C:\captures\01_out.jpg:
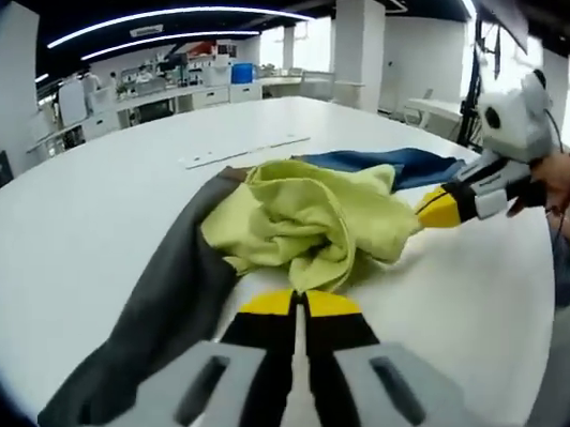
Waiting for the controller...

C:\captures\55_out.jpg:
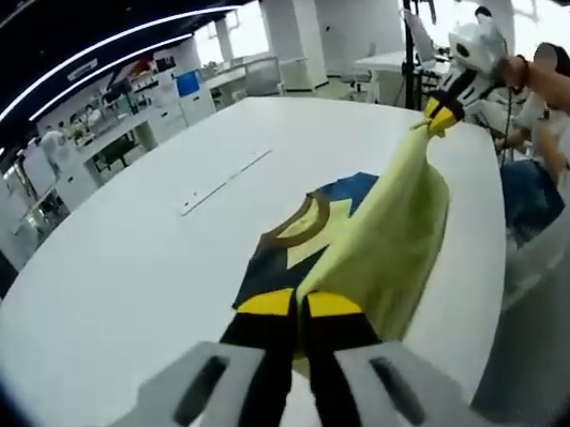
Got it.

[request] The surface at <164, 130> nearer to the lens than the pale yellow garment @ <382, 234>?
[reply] No
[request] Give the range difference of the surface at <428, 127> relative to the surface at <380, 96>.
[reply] Estimated -2006 millimetres.
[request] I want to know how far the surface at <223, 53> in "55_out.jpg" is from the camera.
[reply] Approximately 5272 millimetres.
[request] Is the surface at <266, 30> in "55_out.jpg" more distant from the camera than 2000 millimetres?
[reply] Yes
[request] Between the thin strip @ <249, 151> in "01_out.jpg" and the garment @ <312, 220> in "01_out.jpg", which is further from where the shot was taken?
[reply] The farther one is the thin strip.
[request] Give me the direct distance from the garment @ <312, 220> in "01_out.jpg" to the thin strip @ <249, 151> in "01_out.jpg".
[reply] Around 315 millimetres, point to point.
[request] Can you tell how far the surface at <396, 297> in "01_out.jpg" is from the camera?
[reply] That's 174 millimetres.
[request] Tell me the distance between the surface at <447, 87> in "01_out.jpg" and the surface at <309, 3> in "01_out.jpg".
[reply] Looks like 3662 millimetres.
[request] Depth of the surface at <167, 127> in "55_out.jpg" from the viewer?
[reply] The surface at <167, 127> in "55_out.jpg" sits about 2029 millimetres away.
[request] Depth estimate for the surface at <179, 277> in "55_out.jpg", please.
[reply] Close to 337 millimetres.
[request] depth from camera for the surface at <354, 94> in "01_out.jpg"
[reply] Approximately 3515 millimetres.
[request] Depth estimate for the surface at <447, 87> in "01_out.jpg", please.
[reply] 3174 millimetres from the camera.
